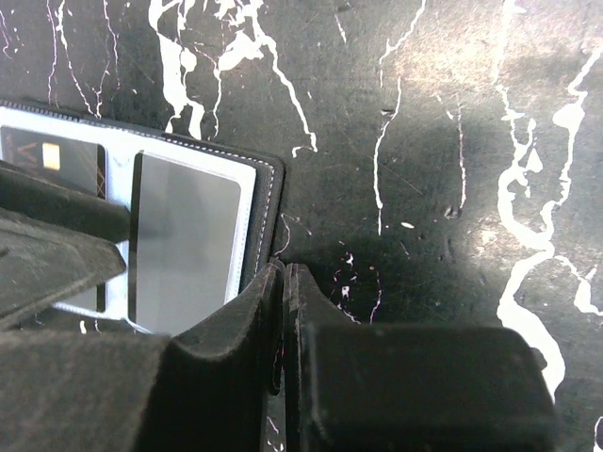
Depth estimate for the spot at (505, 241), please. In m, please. about 0.123 meters
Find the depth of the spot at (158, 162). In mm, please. about 153 millimeters
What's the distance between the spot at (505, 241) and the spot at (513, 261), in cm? about 0.7 centimeters
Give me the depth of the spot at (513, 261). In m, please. about 0.123 meters
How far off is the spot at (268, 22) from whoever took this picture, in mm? about 133 millimeters
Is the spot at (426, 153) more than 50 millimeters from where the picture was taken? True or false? true
